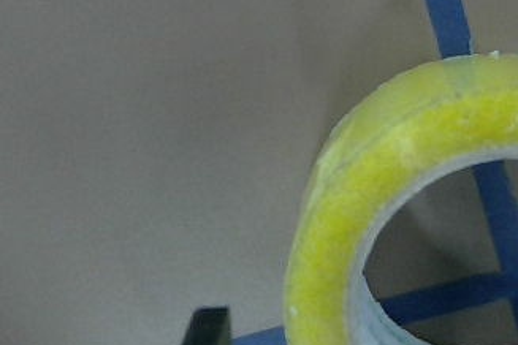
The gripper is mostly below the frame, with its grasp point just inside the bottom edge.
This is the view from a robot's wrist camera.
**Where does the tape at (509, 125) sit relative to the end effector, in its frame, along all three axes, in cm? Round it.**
right: 3 centimetres, up: 4 centimetres, forward: 1 centimetre

